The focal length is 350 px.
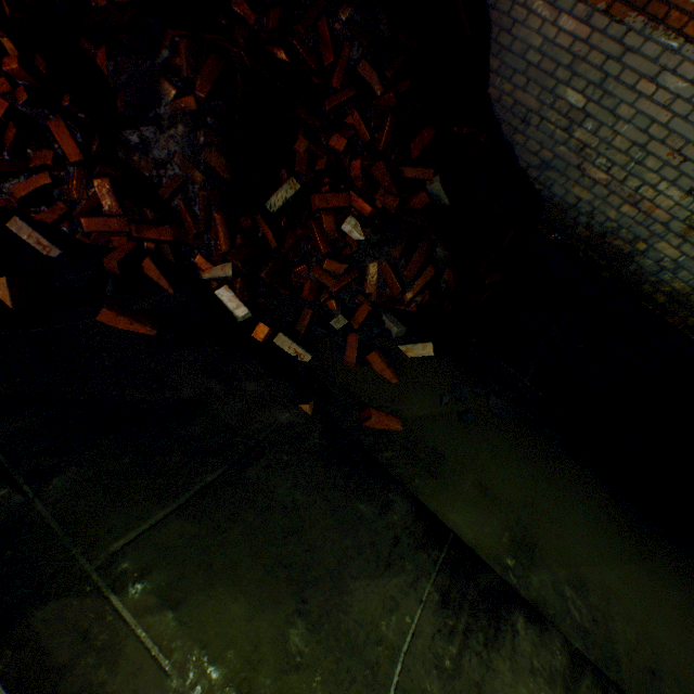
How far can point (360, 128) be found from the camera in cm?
282

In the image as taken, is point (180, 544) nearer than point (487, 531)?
Yes

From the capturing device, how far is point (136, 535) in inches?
55.7

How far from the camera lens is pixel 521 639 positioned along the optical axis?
6.35 ft

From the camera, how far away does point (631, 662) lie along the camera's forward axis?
86.4 inches

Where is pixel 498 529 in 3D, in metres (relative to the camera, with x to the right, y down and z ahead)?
(1.05, 1.27, 2.42)

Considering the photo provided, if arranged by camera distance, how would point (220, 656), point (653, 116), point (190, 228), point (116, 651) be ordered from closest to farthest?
point (116, 651), point (220, 656), point (190, 228), point (653, 116)

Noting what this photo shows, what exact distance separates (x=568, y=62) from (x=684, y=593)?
439 centimetres

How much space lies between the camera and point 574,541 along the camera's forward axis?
8.39 feet

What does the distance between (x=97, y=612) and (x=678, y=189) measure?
4768 millimetres

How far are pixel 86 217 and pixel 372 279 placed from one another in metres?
2.17

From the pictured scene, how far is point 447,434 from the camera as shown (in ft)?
9.00

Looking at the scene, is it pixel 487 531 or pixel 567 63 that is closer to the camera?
pixel 487 531

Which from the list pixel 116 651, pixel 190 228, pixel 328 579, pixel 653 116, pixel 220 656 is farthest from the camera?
pixel 653 116

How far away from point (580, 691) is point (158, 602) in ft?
7.39

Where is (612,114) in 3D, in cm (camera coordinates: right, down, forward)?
(231, -203, 303)

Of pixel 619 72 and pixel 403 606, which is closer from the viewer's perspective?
pixel 403 606

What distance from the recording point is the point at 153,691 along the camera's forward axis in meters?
1.16

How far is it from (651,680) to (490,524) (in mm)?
1258

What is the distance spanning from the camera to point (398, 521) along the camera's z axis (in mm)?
2092

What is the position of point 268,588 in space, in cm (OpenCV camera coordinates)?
(-35, 109, 156)

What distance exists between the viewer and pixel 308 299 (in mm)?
3094

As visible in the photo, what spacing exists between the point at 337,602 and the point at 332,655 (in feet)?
0.67
